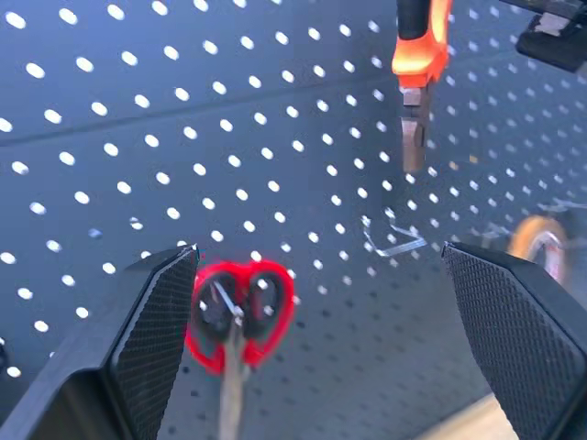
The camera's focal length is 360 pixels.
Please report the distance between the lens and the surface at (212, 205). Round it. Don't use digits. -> twenty-three centimetres
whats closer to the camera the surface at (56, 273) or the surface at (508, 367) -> the surface at (508, 367)
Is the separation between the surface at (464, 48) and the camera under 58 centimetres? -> yes
